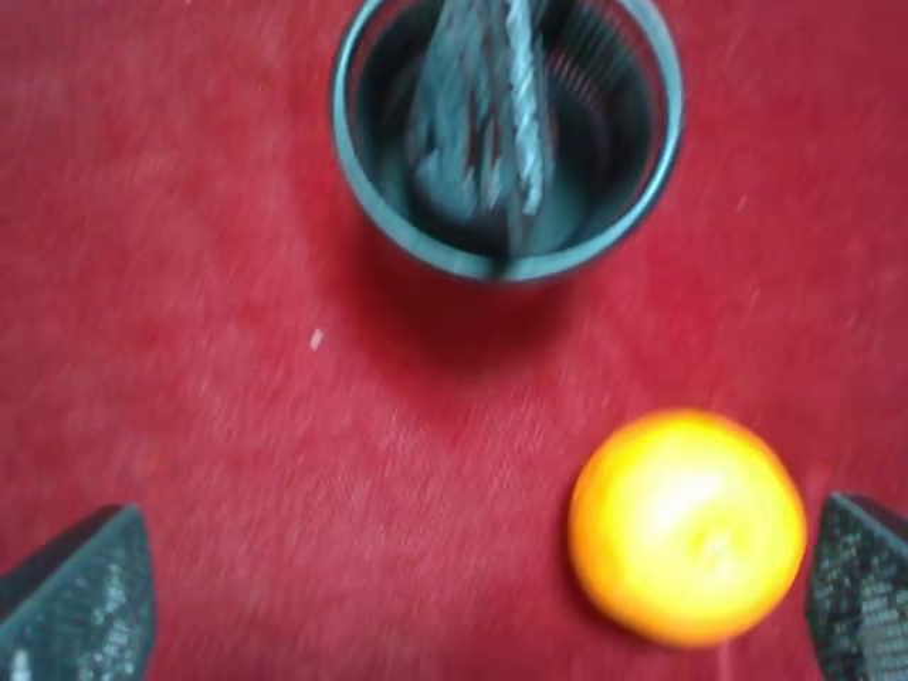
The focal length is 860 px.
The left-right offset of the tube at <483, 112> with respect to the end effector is 0.3 inches right.
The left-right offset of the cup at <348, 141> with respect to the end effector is 1.0 inches left.
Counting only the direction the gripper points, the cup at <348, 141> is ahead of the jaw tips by 4.6 inches.
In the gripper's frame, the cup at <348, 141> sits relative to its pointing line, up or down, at 1.5 inches up.
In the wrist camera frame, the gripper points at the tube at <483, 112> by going up.
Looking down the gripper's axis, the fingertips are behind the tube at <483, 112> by 4.2 inches.
